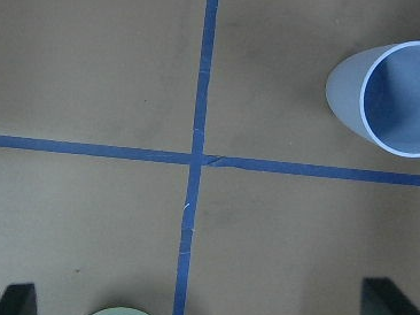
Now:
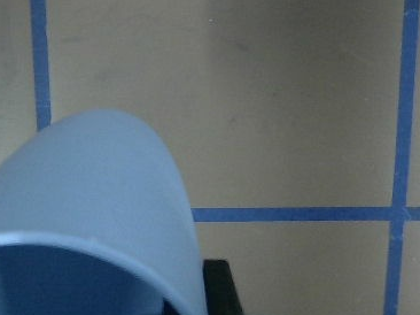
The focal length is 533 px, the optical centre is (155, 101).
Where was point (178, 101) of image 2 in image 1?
[305, 80]
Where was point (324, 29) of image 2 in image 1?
[417, 38]
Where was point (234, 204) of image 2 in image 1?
[337, 164]
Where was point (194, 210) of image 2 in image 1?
[306, 166]
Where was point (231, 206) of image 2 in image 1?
[334, 165]
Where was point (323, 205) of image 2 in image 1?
[403, 172]
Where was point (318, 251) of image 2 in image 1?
[396, 208]
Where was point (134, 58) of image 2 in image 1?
[278, 43]
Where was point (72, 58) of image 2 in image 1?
[232, 38]
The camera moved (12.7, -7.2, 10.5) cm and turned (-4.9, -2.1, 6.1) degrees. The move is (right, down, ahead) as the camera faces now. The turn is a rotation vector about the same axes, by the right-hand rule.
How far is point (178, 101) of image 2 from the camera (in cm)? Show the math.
In image 1: (305, 80)
Lens distortion: small
With the camera's turn undone = (305, 80) rotated by (4.9, 2.1, -6.1) degrees = (322, 16)
Shift in x = 322 − 178 = 144 px
Pixels from centre = 322 − 155 = 167 px
Depth = (focal length × move right − pixels from centre × move ahead) / shift = (533 × 12.7 − 167 × 10.5) / 144 = (6769.1 − 1753.5) / 144 = 5015.6 / 144 = 34.8 cm
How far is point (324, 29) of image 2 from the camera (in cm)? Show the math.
In image 1: (417, 38)
Lens distortion: small
With the camera's turn undone = (417, 38) rotated by (4.9, 2.1, -6.1) degrees = (435, -40)
Shift in x = 435 − 324 = 111 px
Pixels from centre = 435 − 155 = 280 px
Depth = (focal length × move right − pixels from centre × move ahead) / shift = (533 × 12.7 − 280 × 10.5) / 111 = (6769.1 − 2940) / 111 = 3829.1 / 111 = 34.5 cm
